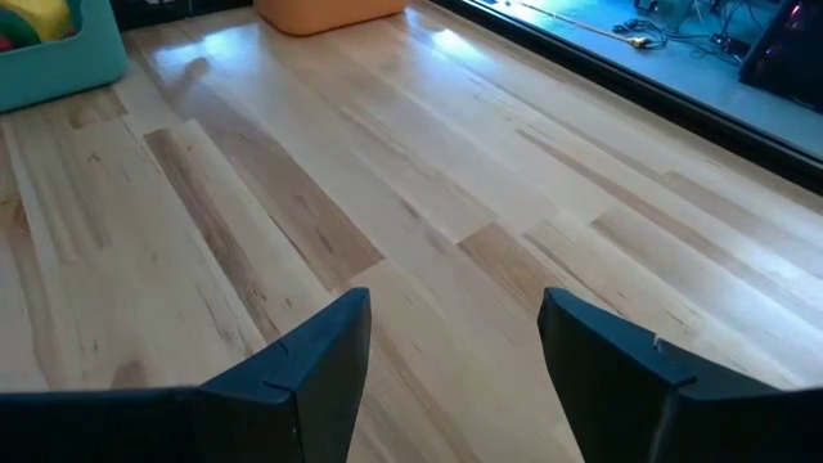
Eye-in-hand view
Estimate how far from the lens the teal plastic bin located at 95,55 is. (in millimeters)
372
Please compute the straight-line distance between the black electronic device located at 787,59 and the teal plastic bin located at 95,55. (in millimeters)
2784
